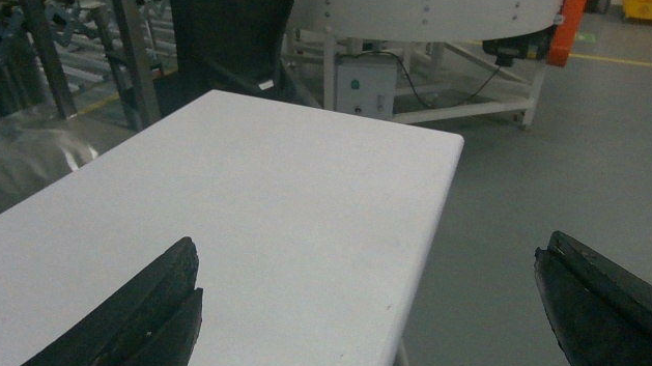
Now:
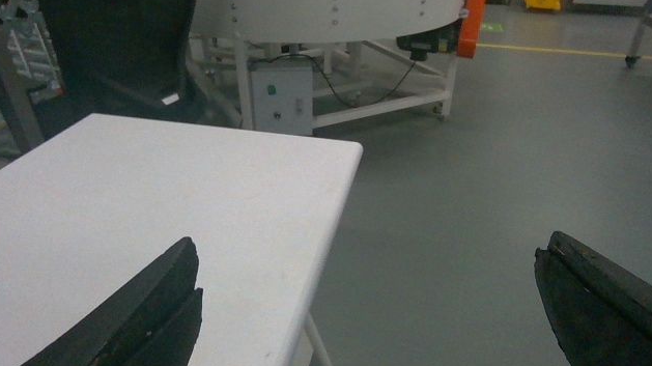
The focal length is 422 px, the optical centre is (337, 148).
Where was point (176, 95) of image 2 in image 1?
[271, 82]
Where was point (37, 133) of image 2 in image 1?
[155, 105]
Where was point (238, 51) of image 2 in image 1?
[328, 45]
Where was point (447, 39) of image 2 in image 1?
[537, 46]
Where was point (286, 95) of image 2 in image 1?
[369, 91]
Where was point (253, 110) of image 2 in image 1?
[335, 103]
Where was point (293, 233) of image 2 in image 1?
[402, 210]
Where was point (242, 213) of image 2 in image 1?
[352, 187]
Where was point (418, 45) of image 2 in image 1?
[505, 50]
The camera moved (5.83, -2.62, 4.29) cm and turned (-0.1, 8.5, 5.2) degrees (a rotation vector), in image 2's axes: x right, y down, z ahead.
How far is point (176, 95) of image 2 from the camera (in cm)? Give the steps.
In image 1: (271, 82)
Lens distortion: small
Without the rotation = (271, 82) rotated by (0.1, -8.5, -5.2) degrees = (199, 88)
Parallax in x = 199 - 176 = 23 px
Pixels from centre = 199 - 337 = -138 px
Depth = (focal length × move right - pixels from centre × move ahead) / parallax = (422 × 5.83 - (-138) × 4.29) / 23 = (2460.26 - (-592.02)) / 23 = 3052.28 / 23 = 132.7 cm
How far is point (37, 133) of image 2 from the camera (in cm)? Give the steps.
In image 1: (155, 105)
Lens distortion: small
Without the rotation = (155, 105) rotated by (0.1, -8.5, -5.2) degrees = (72, 122)
Parallax in x = 72 - 37 = 35 px
Pixels from centre = 72 - 337 = -265 px
Depth = (focal length × move right - pixels from centre × move ahead) / parallax = (422 × 5.83 - (-265) × 4.29) / 35 = (2460.26 - (-1136.85)) / 35 = 3597.11 / 35 = 102.8 cm
